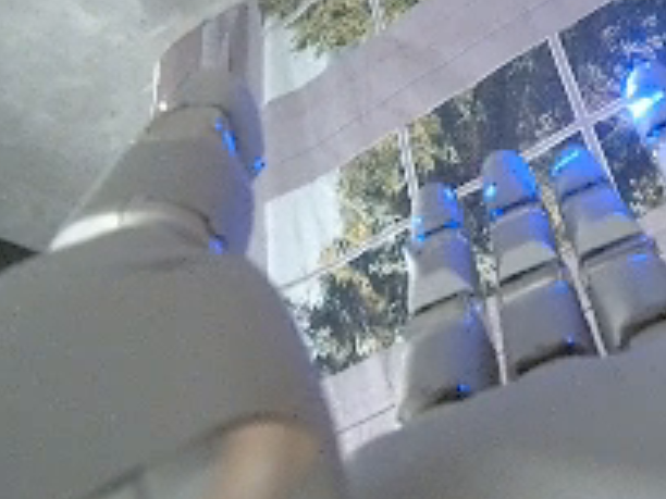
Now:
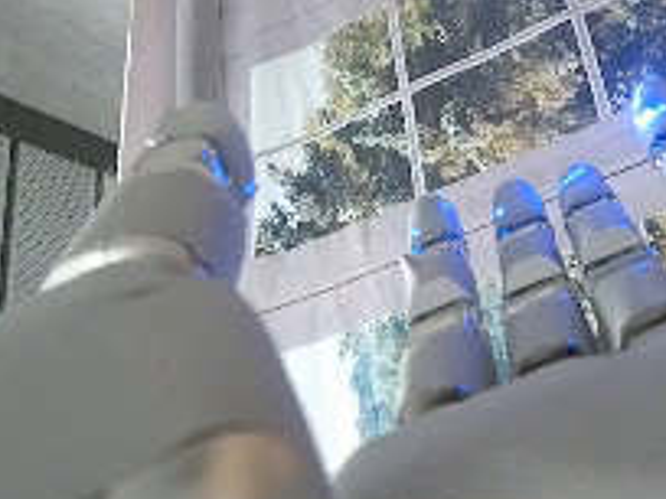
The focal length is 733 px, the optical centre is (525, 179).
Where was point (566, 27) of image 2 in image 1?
[576, 139]
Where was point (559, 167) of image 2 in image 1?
hidden
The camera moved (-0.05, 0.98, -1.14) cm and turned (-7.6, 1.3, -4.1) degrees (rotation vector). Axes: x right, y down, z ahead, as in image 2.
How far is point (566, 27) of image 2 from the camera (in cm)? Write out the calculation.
In image 1: (576, 139)
Lens distortion: small, but non-square pixels can throw off triangulation
Depth by eye ≈ 71.4 cm
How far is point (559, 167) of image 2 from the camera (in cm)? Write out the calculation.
In image 1: hidden, so can't triangulate
Depth by eye ≈ 66.7 cm
